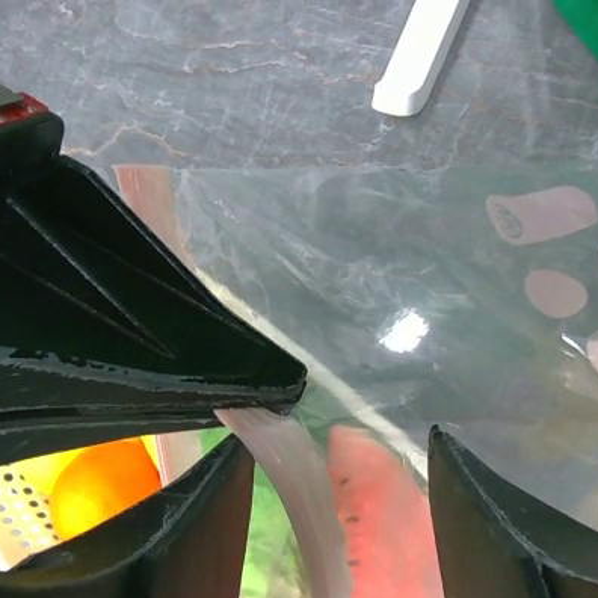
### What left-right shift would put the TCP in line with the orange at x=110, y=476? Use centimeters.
left by 14

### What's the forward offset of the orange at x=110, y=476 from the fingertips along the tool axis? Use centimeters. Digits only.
10

